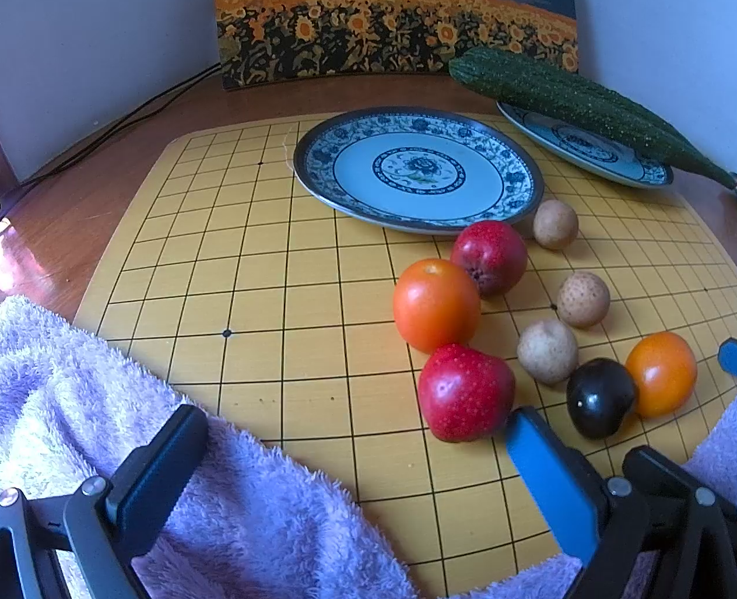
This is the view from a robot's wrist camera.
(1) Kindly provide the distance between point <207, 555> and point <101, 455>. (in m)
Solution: Approx. 0.055 m
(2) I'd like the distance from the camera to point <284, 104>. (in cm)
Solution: Approx. 30.6 cm
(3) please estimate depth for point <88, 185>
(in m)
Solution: Approx. 0.233 m
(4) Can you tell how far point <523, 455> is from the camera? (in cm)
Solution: Approx. 9.1 cm
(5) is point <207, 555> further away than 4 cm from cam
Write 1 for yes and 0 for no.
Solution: 1
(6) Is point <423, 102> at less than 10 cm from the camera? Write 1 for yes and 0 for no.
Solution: 0
